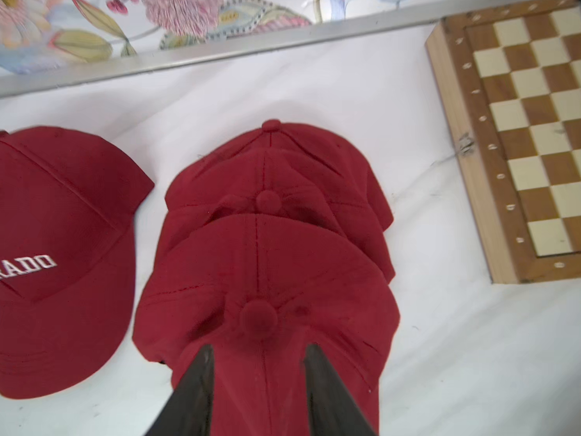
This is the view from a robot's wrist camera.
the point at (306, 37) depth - 31.6 cm
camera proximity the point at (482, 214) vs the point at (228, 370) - the point at (228, 370)
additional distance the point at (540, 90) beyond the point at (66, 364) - 5.2 cm
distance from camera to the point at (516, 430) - 24.3 cm
